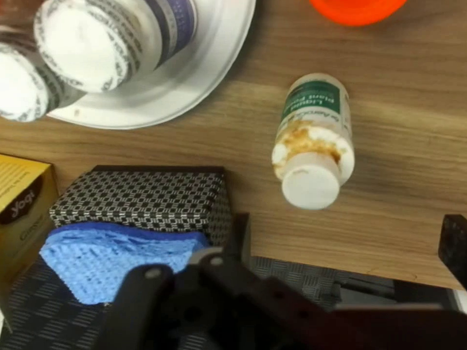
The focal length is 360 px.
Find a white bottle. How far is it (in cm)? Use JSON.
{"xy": [313, 158], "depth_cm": 16.2}
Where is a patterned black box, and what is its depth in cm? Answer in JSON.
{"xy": [157, 198], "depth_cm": 24.7}
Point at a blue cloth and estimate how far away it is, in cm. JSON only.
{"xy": [93, 251], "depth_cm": 23.1}
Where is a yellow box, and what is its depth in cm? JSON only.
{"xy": [12, 195], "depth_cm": 26.3}
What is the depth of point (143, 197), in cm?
24.9
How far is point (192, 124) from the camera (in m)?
0.26
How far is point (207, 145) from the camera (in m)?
0.27
